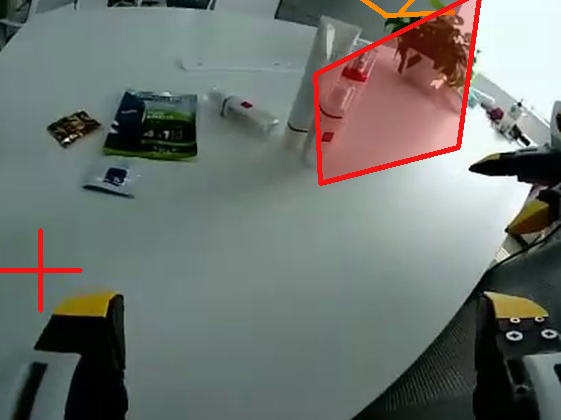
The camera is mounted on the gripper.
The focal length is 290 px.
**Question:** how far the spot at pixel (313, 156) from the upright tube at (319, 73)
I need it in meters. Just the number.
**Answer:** 0.107

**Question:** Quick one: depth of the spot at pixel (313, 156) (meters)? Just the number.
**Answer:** 0.373

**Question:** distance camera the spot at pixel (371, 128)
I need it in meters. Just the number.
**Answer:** 0.529

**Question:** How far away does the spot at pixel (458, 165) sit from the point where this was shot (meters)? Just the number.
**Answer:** 0.543

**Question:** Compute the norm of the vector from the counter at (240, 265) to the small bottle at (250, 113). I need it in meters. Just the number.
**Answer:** 0.226

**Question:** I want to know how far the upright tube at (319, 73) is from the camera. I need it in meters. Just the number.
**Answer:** 0.321

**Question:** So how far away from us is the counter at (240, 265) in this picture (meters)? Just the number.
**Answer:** 0.255

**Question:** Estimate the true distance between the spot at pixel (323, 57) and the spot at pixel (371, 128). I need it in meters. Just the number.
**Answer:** 0.257

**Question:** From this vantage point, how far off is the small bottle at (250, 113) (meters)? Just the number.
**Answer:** 0.388

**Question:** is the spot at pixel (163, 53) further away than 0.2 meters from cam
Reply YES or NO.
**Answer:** YES

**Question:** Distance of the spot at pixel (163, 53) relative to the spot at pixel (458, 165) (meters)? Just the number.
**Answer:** 0.685

